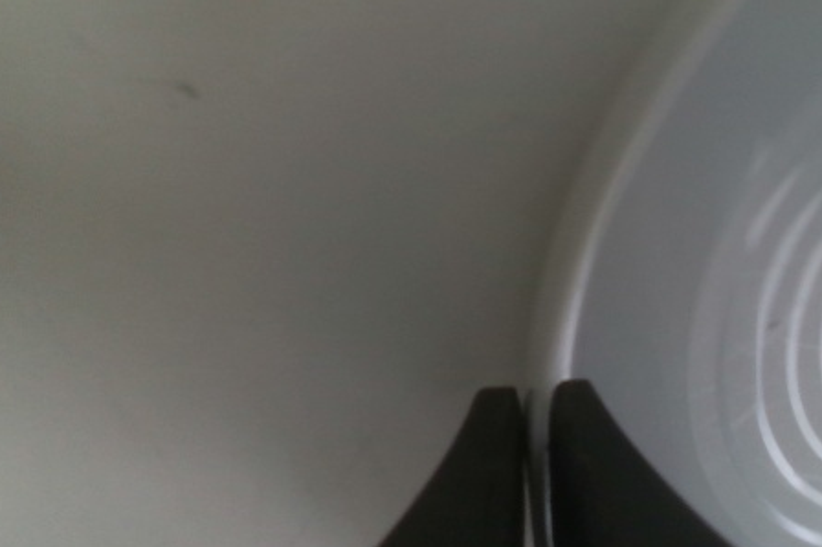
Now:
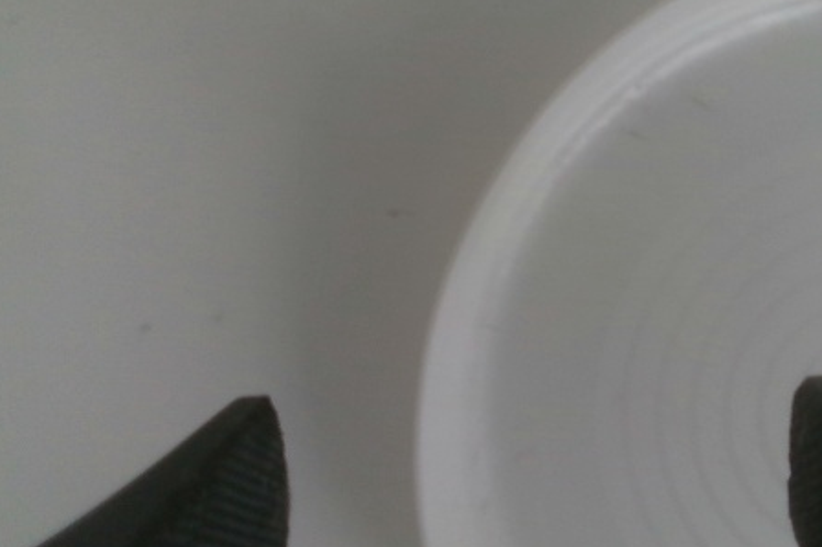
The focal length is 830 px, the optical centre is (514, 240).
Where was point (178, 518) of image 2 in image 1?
on the gripper
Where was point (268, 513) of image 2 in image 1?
on the gripper
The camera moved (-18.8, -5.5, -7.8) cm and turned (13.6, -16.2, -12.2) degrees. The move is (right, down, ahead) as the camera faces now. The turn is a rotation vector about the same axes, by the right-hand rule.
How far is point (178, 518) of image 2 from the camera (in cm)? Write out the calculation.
Same point in image 1: it moves with the camera, so can't triangulate
Depth: about 8.8 cm
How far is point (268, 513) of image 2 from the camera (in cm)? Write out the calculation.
Same point in image 1: it moves with the camera, so can't triangulate
Depth: about 11.2 cm
